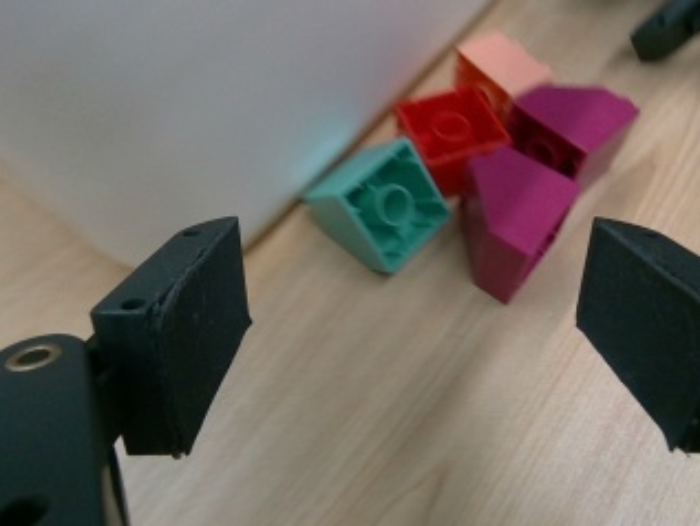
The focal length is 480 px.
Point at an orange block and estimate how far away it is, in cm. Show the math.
Pixel: (495, 67)
Endpoints: (483, 92), (517, 46)
Span in the image = √((517 - 483)² + (92 - 46)²) = 57 px
Actual span ≈ 2.2 cm
Depth = focal length × actual span / span in the image = 480 × 2.2 / 57 = 18.5 cm
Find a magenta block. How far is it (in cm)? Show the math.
Pixel: (520, 204)
Endpoints: (472, 276), (533, 160)
Span in the image = √((533 - 472)² + (276 - 160)²) = 131 px
Actual span ≈ 4.1 cm
Depth = focal length × actual span / span in the image = 480 × 4.1 / 131 = 15.0 cm
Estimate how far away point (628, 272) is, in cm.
8.9
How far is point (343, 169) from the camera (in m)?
0.168
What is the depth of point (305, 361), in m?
0.151
